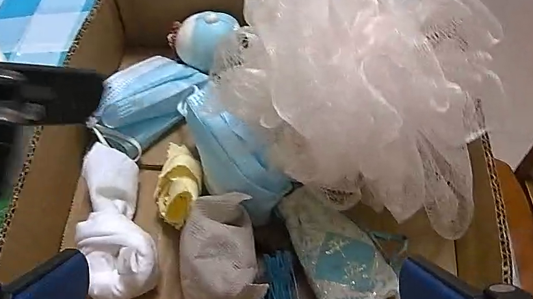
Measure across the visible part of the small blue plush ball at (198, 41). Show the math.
Real size ≈ 4.2 cm
Edges: (185, 63), (218, 12)
Apparent size = √((218 − 185)² + (63 − 12)²) = 61 px
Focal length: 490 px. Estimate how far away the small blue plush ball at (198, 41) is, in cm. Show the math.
Distance from the camera = focal length × real size ÷ apparent size = 490 × 4.2 ÷ 61 = 33.7 cm
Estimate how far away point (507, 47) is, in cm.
141.0
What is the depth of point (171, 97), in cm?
31.0
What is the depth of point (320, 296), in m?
0.238
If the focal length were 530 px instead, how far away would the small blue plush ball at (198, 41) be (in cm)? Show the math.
Distance from the camera = focal length × real size ÷ apparent size = 530 × 4.2 ÷ 61 = 36.5 cm
